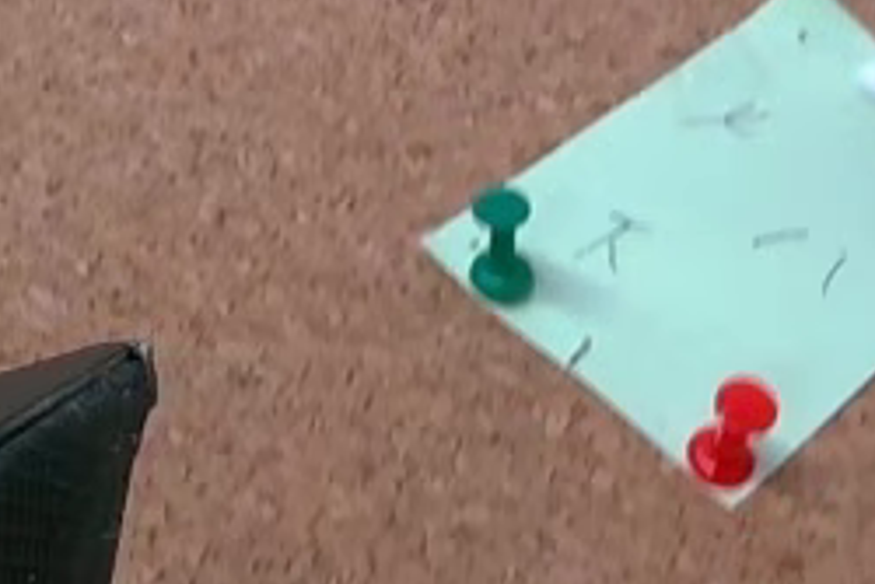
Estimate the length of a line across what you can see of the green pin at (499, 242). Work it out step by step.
Actual size: about 1.4 cm
Opposite edges: (497, 186), (503, 302)
Size in pixels = sqrt((503 - 497)^2 + (302 - 186)^2) = 116 px
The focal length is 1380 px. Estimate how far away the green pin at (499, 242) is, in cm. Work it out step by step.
Depth = focal length * actual size / size in pixels = 1380 * 1.4 / 116 = 16.7 cm
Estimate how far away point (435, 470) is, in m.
0.147
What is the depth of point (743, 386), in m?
0.141
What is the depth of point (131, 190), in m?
0.171
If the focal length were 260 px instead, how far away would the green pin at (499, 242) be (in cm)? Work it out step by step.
Depth = focal length * actual size / size in pixels = 260 * 1.4 / 116 = 3.1 cm
